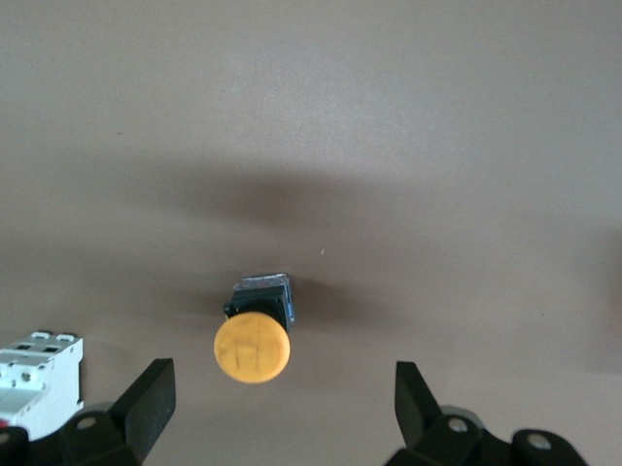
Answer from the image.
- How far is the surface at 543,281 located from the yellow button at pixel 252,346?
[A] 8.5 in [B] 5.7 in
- [A]
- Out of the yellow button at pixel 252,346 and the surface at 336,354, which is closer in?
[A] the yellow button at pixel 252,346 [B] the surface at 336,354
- [A]
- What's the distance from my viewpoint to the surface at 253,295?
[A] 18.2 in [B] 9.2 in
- [B]
